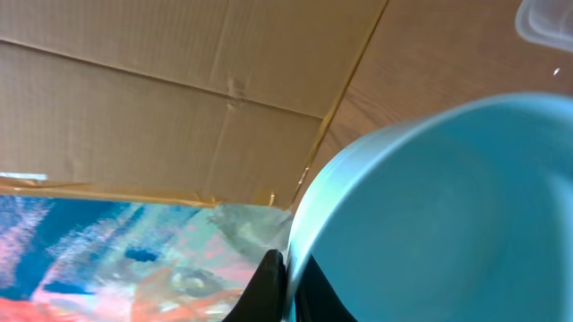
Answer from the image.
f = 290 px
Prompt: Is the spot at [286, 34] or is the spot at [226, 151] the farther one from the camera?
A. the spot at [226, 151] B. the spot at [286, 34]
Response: A

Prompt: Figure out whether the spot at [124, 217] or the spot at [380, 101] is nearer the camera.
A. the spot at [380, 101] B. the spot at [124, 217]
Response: A

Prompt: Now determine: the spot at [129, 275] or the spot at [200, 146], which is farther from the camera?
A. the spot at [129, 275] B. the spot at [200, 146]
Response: A

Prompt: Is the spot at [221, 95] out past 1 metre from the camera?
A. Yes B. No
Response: B

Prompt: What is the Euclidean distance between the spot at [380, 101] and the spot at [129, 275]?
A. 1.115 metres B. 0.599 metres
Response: B

